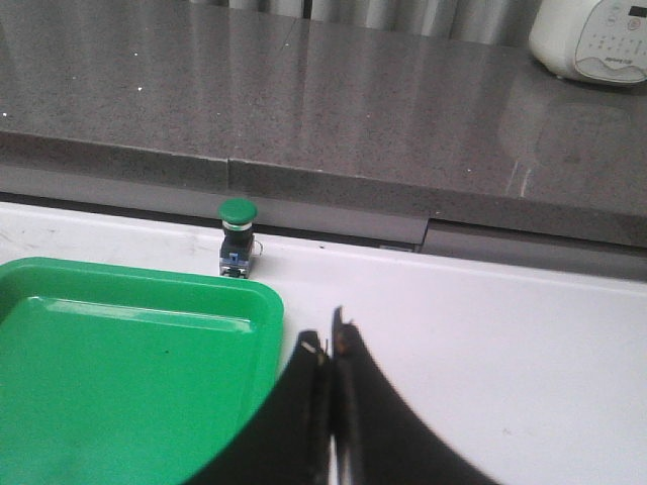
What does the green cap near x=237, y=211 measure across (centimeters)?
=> 3.7 centimeters
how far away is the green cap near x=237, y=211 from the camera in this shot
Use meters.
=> 0.483 meters
